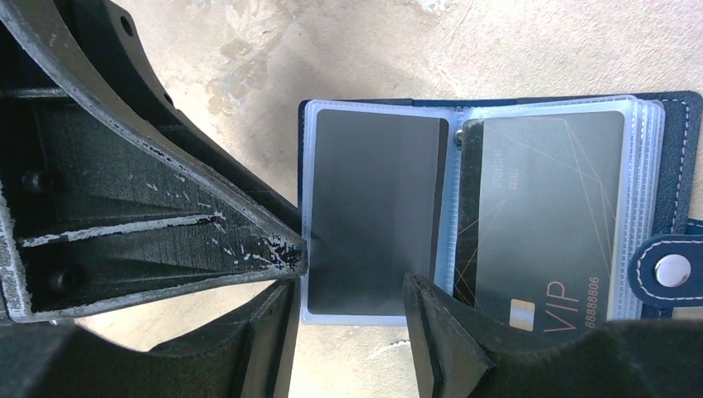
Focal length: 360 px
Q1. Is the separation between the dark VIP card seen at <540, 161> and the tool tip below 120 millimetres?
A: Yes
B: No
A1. A

